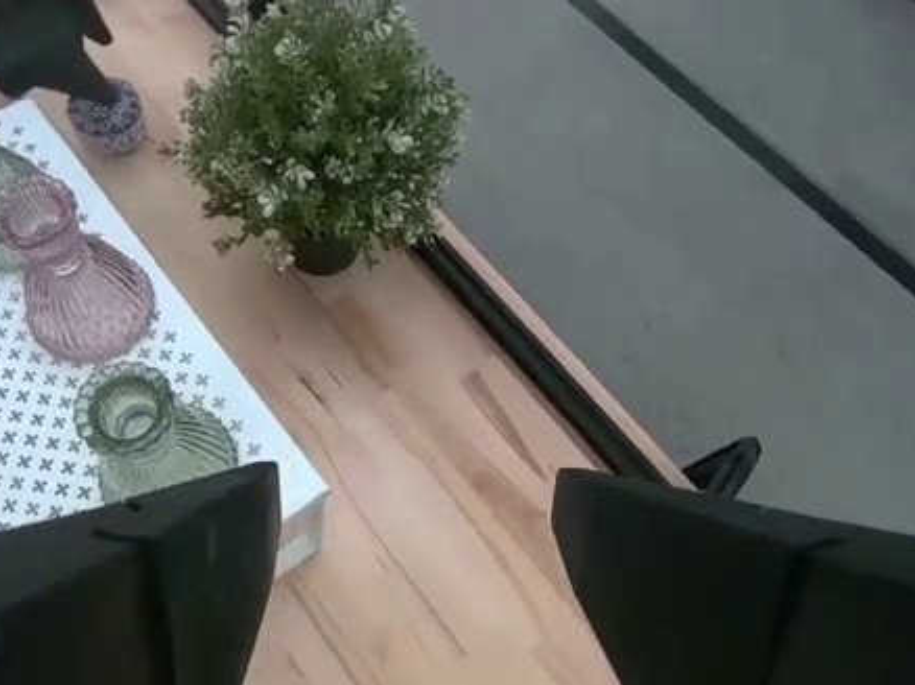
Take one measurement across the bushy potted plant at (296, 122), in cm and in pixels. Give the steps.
Real span ≈ 18.1 cm
Edges: (187, 90), (447, 167)
Span in the image = √((447 - 187)² + (167 - 90)²) = 271 px
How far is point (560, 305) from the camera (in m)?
1.52
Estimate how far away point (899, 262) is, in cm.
163.0
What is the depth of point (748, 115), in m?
1.79
